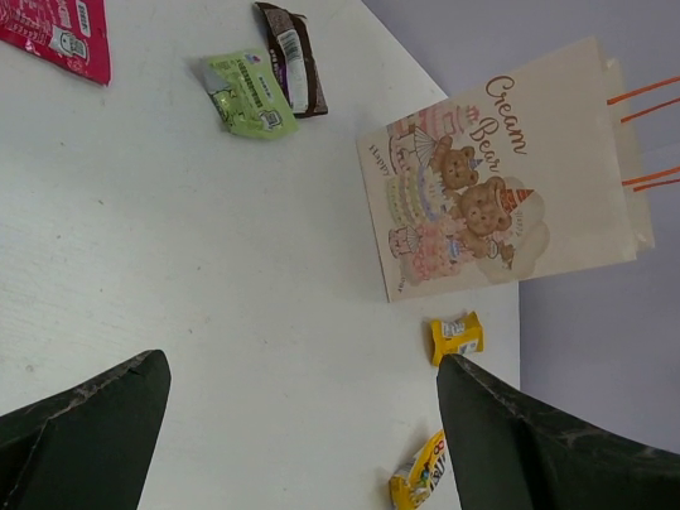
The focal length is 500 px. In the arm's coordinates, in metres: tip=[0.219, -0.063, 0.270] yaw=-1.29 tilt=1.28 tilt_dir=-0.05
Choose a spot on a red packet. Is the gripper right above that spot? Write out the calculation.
Red packet: at (63, 32)
Spot straight below the gripper: (21, 399)
Gap right in the image ≈ -0.017 m, ignoring height (the point only appears right of the landing spot because of the viewpoint)
Gap up in the image ≈ 0.262 m
Image right, in the arm's axes = (cos(yaw), sin(yaw)) = (cos(-1.29), sin(-1.29)) = (0.277, -0.961)
Image up, in the arm's axes = (-sin(yaw), cos(yaw)) = (0.961, 0.277)
Move = gap right × image right + gap up × image up = -0.017 × (0.277, -0.961) + 0.262 × (0.961, 0.277) = (0.247, 0.089) m
New position = tip + move = (0.219, -0.063) + (0.247, 0.089) = (0.466, 0.026) m
Distance to move = √(0.247² + 0.089²) = 0.263 m
Lined up (within 0.02 m)? 0.263 ≥ 0.02, so no
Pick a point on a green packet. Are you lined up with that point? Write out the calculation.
Green packet: at (242, 87)
Spot straight below the gripper: (21, 399)
Gap right in the image ≈ 0.148 m
Gap up in the image ≈ 0.312 m
Image right, in the arm's axes = (cos(yaw), sin(yaw)) = (cos(-1.29), sin(-1.29)) = (0.277, -0.961)
Image up, in the arm's axes = (-sin(yaw), cos(yaw)) = (0.961, 0.277)
Move = gap right × image right + gap up × image up = 0.148 × (0.277, -0.961) + 0.312 × (0.961, 0.277) = (0.341, -0.056) m
New position = tip + move = (0.219, -0.063) + (0.341, -0.056) = (0.560, -0.119) m
Distance to move = √(0.341² + (-0.056)²) = 0.346 m
Lined up (within 0.02 m)? 0.346 ≥ 0.02, so no
